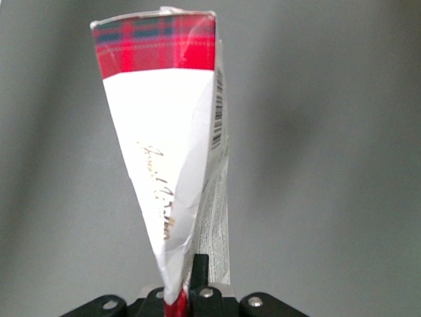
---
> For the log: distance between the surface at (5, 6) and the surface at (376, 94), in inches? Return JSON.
{"estimate_in": 25.3}
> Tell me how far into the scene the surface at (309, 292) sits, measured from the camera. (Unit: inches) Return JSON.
{"estimate_in": 22.7}
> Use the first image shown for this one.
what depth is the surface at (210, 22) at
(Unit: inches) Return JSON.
{"estimate_in": 3.7}
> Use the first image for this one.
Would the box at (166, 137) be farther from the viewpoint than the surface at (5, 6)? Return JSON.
{"estimate": false}
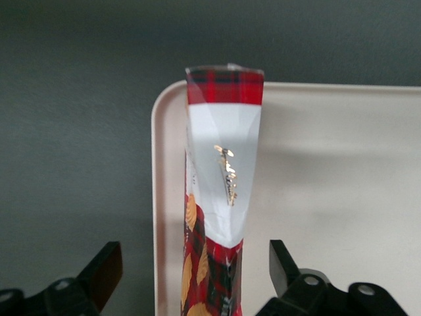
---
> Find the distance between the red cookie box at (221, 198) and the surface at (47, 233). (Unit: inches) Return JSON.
{"estimate_in": 7.9}
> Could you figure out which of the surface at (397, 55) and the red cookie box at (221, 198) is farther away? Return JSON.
{"estimate": "surface at (397, 55)"}
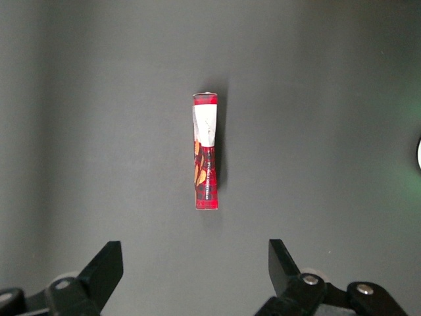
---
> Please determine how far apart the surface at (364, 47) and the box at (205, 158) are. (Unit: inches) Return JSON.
{"estimate_in": 16.4}
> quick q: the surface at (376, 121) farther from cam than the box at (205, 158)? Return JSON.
{"estimate": true}
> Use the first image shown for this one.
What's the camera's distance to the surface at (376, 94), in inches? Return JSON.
{"estimate_in": 20.7}
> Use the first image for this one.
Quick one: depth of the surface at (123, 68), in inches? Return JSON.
{"estimate_in": 3.9}
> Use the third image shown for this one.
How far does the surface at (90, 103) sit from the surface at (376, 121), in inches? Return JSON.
{"estimate_in": 24.4}
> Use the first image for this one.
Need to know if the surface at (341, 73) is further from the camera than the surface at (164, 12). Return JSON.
{"estimate": true}
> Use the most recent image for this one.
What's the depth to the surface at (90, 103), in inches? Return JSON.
{"estimate_in": 20.8}
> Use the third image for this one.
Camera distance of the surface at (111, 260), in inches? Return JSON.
{"estimate_in": 5.2}
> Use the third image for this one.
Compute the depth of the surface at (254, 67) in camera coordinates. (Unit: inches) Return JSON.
{"estimate_in": 20.8}
